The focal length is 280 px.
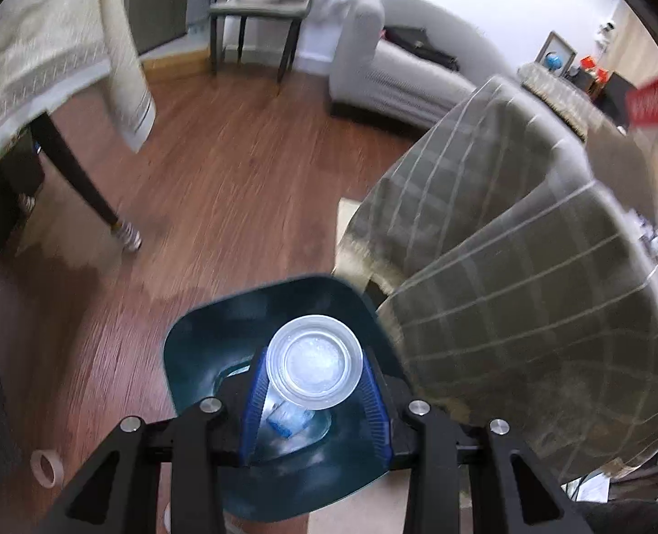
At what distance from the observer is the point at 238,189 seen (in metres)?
0.725

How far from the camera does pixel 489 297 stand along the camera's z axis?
16.7 centimetres

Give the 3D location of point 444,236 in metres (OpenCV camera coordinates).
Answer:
(0.112, -0.030, 0.255)

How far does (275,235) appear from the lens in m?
0.674

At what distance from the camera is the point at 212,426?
65 millimetres

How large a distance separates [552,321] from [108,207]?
0.678 meters

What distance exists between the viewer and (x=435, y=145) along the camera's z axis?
25.1cm

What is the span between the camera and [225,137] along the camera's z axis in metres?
0.838

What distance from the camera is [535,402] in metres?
0.168

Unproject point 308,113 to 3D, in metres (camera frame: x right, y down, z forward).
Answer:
(-0.076, -0.640, 1.036)

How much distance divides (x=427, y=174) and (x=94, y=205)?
1.858ft

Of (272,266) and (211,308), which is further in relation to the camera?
(272,266)

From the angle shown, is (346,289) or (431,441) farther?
(346,289)

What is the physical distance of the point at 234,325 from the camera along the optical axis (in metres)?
0.326

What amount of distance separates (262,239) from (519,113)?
1.955 ft

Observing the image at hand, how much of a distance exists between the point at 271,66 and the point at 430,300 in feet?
5.334

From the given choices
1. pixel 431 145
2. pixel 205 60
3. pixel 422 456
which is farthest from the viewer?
pixel 205 60

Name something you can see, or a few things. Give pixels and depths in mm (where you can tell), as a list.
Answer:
- checked tablecloth (520, 322): 149 mm
- clear plastic cup (314, 362)
- blue-and-white scrap (288, 420): 444 mm
- wooden floor (224, 186): 720 mm
- dark blue bin (207, 345): 324 mm
